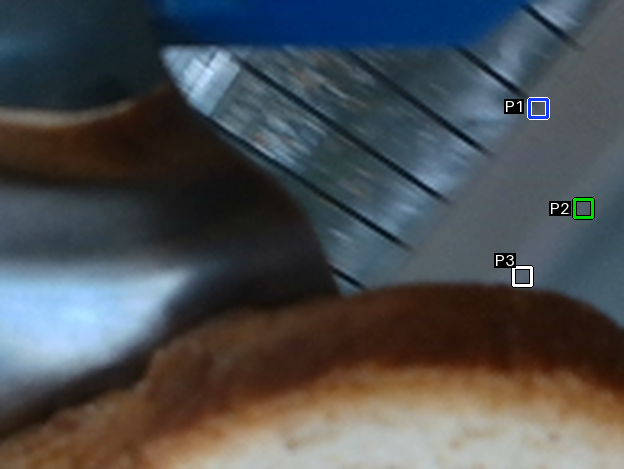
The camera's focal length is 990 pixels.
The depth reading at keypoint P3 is 0.17 meters.
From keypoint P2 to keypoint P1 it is 0.02 meters.
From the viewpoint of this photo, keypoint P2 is 0.16 meters away.
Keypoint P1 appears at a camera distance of 0.17 meters.
